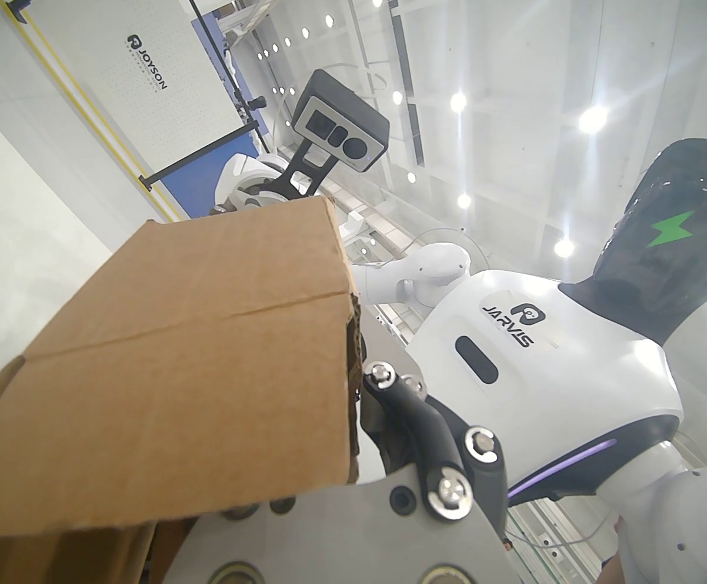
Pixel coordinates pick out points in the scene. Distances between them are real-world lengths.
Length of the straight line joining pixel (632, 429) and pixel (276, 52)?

It's about 845 cm.

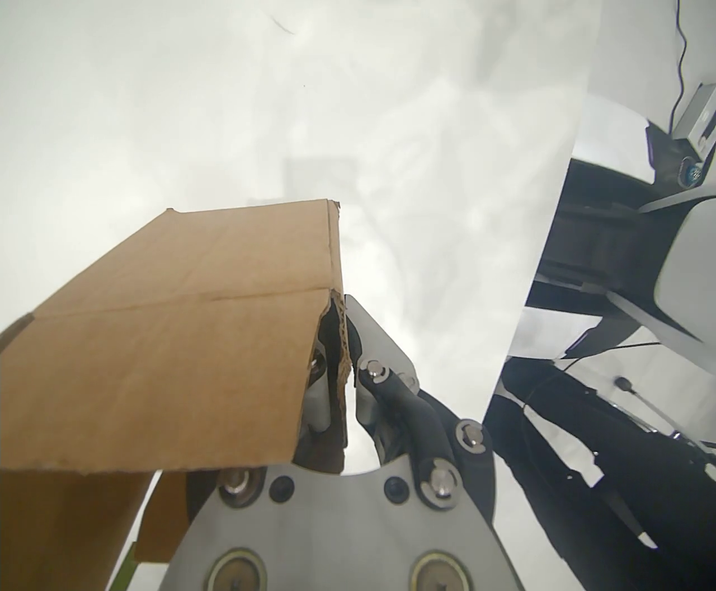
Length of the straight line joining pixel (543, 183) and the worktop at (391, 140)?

It's about 17 cm.

